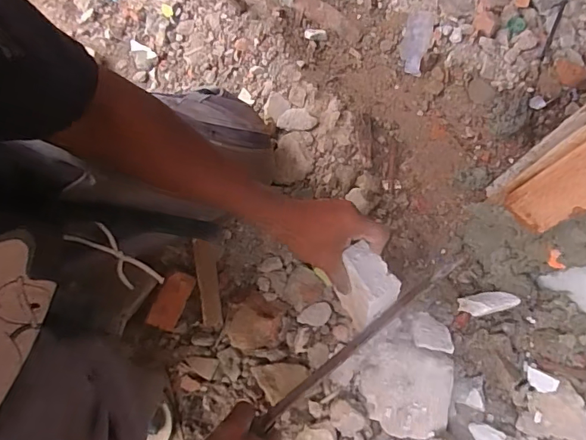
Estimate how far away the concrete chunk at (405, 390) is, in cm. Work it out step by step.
Opposite edges: (404, 341), (404, 439)
Physical size: about 11.9 cm
Apparent size = 439 - 341 = 98 px
Focal length: about 460 px
Distance = focal length * physical size / apparent size = 460 * 11.9 / 98 = 55.9 cm
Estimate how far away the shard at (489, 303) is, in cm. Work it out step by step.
Opposite edges: (459, 311), (518, 297)
Physical size: about 7.9 cm
Apparent size = sqrt((518 - 459)^2 + (311 - 297)^2) = 61 px
Distance = focal length * physical size / apparent size = 460 * 7.9 / 61 = 59.6 cm
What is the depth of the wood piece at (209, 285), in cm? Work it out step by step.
Opposite edges: (203, 240), (216, 331)
Physical size: about 12.8 cm
Apparent size = sqrt((216 - 203)^2 + (331 - 240)^2) = 92 px
Distance = focal length * physical size / apparent size = 460 * 12.8 / 92 = 64.0 cm
